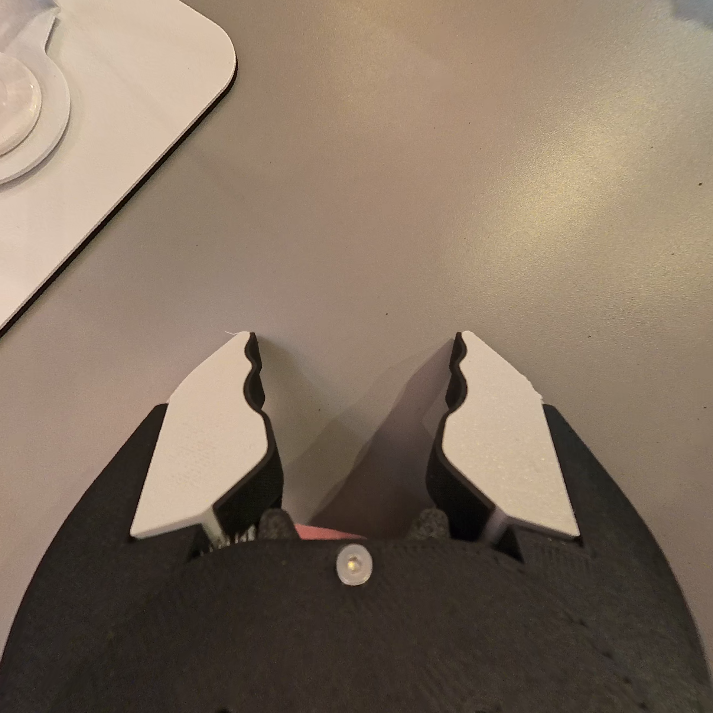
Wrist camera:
Operator: i need the depth for the white board at (96,127)
Use m. Round it.
Robot: 0.15 m
Operator: Estimate how far from the lens the bare grey table at (386,193) is. Use m. Round it.
Robot: 0.15 m
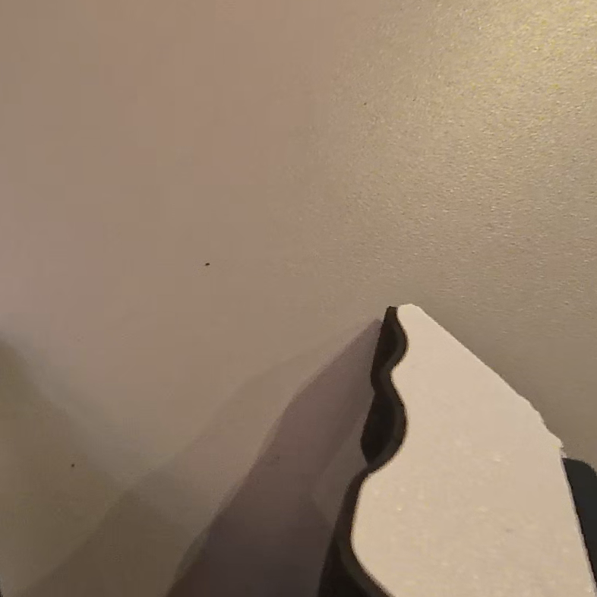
Operator: i need the depth for the bare grey table at (222,20)
Use m. Round it.
Robot: 0.16 m
Operator: Estimate how far from the lens the spot at (14,182) is. Use m. Round it.
Robot: 0.14 m
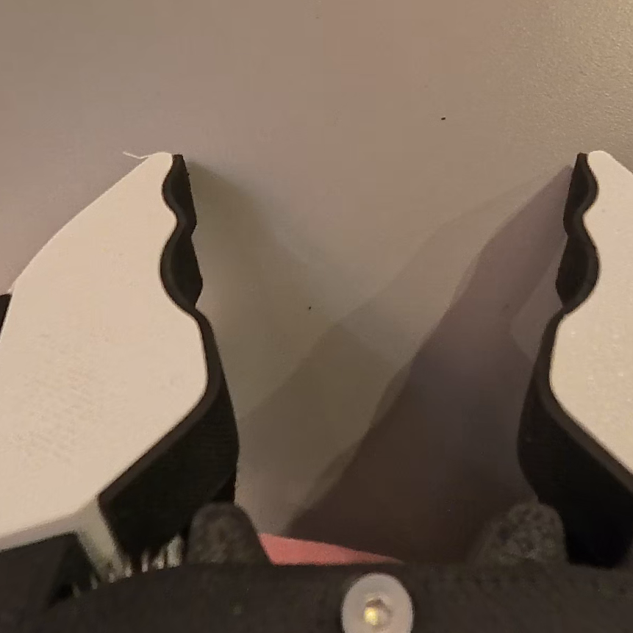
Operator: i need the depth for the spot at (153,211)
Use m. Round it.
Robot: 0.11 m
Operator: Estimate how far from the lens the spot at (339,134) is. Use m. Round it.
Robot: 0.14 m
